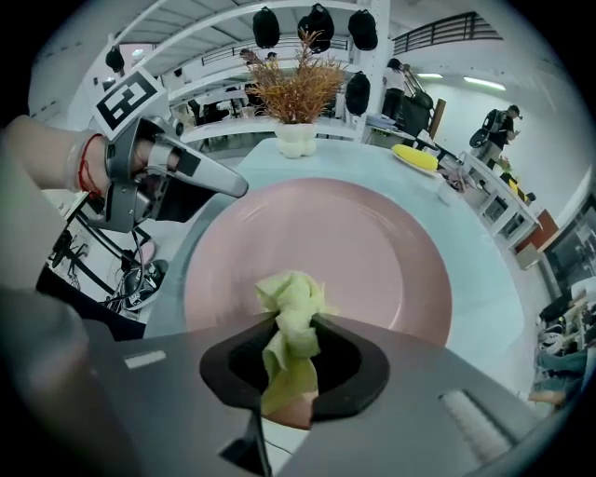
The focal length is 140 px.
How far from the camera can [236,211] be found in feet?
0.50

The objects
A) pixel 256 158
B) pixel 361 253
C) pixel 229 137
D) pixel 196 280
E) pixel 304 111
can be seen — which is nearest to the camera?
pixel 196 280

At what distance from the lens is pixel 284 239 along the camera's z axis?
0.16m

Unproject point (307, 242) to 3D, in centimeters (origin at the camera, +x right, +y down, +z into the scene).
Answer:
(1.2, 0.3, 16.3)

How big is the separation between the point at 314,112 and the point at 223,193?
0.880 feet

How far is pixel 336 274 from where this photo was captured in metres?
0.14

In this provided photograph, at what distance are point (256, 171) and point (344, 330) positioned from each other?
1.030 ft

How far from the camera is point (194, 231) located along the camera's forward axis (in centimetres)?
17.3

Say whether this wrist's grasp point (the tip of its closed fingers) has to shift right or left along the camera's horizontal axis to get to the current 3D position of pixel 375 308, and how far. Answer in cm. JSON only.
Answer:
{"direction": "right", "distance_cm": 8.2}

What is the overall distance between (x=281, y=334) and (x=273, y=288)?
39 mm

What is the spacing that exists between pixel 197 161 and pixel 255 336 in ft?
0.47

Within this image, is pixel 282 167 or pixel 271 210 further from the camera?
pixel 282 167

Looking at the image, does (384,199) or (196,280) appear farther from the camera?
(384,199)

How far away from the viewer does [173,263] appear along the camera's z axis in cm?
14.3

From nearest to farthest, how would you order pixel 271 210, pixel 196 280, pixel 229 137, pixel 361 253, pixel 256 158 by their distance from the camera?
pixel 196 280, pixel 361 253, pixel 271 210, pixel 256 158, pixel 229 137

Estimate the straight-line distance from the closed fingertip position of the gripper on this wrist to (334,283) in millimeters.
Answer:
53

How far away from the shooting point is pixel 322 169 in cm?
28.9

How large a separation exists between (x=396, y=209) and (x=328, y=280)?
13.0cm

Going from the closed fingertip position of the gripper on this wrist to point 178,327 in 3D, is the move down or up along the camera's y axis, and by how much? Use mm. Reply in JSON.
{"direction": "down", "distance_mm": 33}

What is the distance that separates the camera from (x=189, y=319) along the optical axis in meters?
0.08

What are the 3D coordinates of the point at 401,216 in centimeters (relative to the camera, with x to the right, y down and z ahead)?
(13.3, -3.1, 15.5)

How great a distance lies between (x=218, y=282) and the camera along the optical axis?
11.7 centimetres

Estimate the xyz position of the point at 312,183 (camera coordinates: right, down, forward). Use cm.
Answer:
(2.1, -8.2, 19.1)

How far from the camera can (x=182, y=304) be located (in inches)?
4.53

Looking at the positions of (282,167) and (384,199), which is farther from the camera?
(282,167)

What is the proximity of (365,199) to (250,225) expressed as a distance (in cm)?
15.8

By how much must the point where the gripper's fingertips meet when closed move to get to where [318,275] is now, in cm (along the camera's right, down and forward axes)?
(2.8, -1.8, 3.4)
